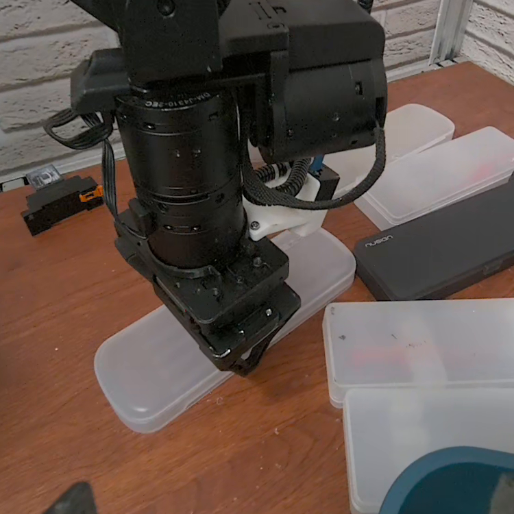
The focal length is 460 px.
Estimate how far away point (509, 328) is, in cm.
34.0
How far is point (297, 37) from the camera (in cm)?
19.8
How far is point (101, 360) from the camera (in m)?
0.331
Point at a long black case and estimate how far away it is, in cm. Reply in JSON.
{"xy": [438, 253], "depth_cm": 39.2}
